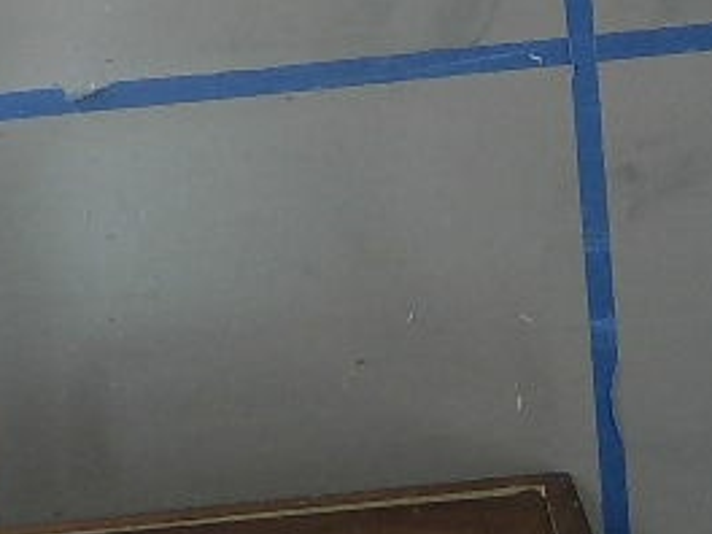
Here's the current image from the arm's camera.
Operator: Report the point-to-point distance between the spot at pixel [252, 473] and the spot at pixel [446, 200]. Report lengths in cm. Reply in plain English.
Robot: approx 12.7 cm
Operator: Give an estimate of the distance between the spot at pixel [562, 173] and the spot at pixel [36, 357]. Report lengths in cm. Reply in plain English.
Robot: approx 20.7 cm
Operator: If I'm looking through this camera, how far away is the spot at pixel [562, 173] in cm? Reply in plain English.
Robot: Depth: 45.3 cm.
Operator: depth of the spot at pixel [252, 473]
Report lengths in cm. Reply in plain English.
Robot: The camera is 48.4 cm from the spot at pixel [252, 473].
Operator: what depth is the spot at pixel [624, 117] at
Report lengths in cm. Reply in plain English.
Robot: It's 44.7 cm away.
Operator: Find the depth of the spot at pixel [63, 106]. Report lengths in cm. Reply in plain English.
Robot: Looks like 45.7 cm.
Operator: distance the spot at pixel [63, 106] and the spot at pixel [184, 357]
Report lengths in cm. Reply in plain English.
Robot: 10.3 cm
